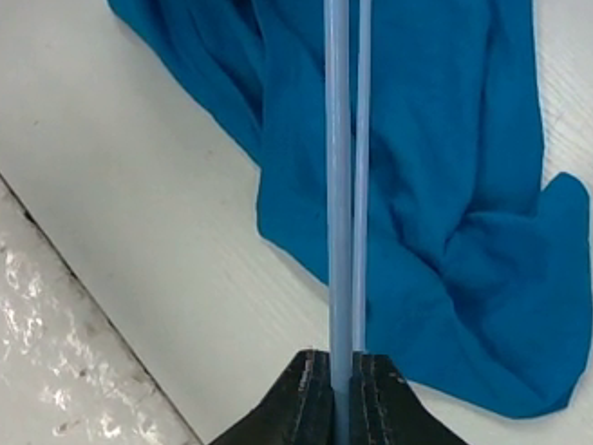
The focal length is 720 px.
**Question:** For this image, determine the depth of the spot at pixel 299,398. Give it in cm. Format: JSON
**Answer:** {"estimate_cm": 10.9}

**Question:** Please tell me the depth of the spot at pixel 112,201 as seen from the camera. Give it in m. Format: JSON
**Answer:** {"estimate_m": 0.489}

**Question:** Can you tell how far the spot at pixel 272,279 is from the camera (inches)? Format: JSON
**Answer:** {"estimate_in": 17.8}

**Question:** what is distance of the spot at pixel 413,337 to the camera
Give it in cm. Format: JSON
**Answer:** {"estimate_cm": 39.6}

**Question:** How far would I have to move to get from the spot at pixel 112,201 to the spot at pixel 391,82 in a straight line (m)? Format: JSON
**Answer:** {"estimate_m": 0.201}

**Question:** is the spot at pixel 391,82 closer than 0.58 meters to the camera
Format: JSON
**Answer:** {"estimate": true}

